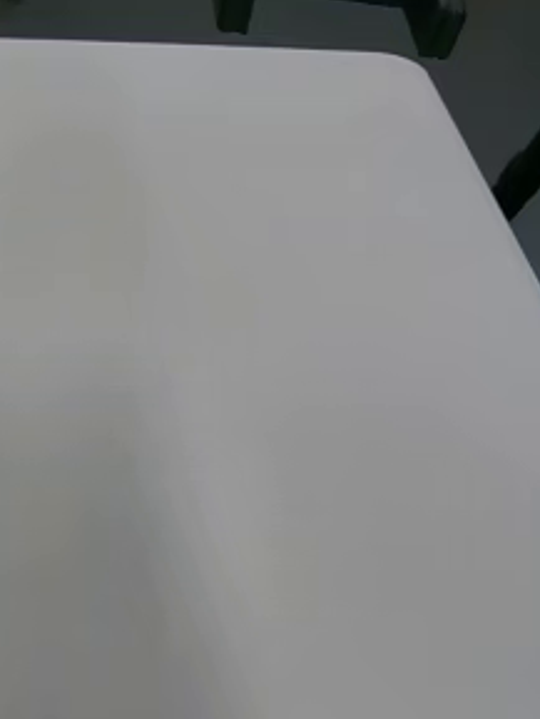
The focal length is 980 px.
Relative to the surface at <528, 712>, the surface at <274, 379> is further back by 7.5 inches.
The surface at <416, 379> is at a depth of 28.1 inches.
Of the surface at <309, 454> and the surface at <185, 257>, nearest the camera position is the surface at <309, 454>.
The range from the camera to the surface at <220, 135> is 38.4 inches.
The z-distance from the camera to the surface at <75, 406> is 25.6 inches.
